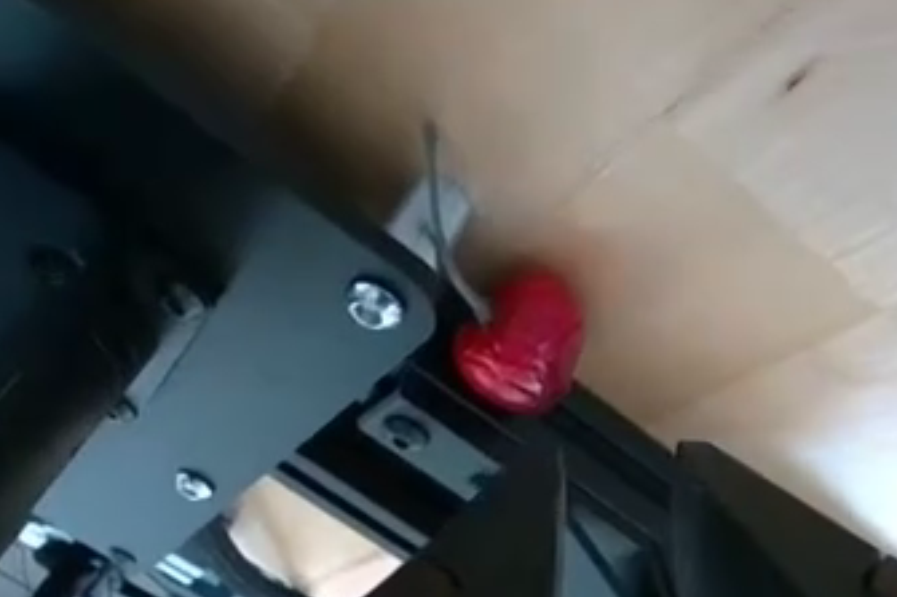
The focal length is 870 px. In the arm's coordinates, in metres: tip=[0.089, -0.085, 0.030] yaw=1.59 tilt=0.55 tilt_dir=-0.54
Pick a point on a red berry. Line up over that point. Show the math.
Red berry: pixel (520, 341)
Spot straight below the gripper: (666, 240)
Gap right in the image ≈ -0.020 m
Gap up in the image ≈ -0.018 m
Image right, in the arm's axes = (cos(yaw), sin(yaw)) = (cos(1.59), sin(1.59)) = (-0.019, 1.000)
Image up, in the arm's axes = (-sin(yaw), cos(yaw)) = (-1.000, -0.019)
Move = gap right × image right + gap up × image up = -0.020 × (-0.019, 1.000) + (-0.018) × (-1.000, -0.019) = (0.018, -0.020) m
Target = tip + move = (0.089, -0.085) + (0.018, -0.020) = (0.107, -0.105) m
Length of the move = √(0.018² + (-0.020)²) = 0.027 m
Lined up already (within 0.02 m)? 0.027 ≥ 0.02, so no
